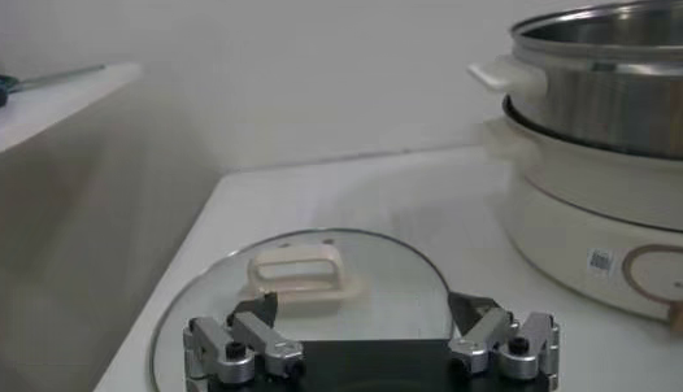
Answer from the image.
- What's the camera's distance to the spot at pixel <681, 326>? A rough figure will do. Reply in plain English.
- From the lens, the spot at pixel <681, 326> is about 31 centimeters away.
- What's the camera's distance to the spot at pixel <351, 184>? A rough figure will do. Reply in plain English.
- From the lens, the spot at pixel <351, 184> is about 65 centimeters away.
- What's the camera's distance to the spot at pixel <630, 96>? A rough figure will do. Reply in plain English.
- From the lens, the spot at pixel <630, 96> is about 28 centimeters away.
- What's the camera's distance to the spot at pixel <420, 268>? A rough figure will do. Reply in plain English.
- From the lens, the spot at pixel <420, 268> is about 45 centimeters away.
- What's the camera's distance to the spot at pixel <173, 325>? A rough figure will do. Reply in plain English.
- From the lens, the spot at pixel <173, 325> is about 42 centimeters away.
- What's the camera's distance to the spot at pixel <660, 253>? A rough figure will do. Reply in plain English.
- From the lens, the spot at pixel <660, 253> is about 31 centimeters away.
